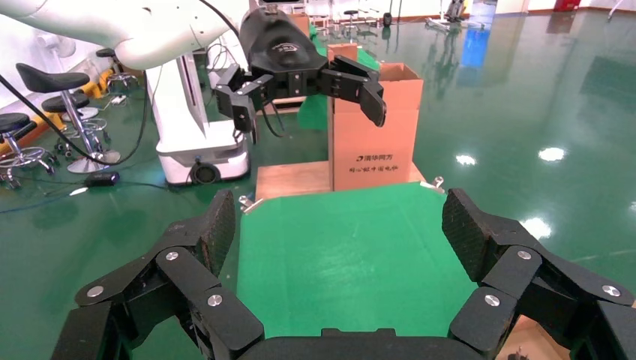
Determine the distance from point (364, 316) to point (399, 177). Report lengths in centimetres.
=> 83.9 cm
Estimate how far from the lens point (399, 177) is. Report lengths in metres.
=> 1.378 m
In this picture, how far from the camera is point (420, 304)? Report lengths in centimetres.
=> 64.3 cm
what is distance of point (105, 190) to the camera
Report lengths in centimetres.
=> 193.9 cm
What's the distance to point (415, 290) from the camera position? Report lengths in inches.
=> 26.4 in
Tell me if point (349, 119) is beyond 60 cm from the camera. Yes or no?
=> Yes
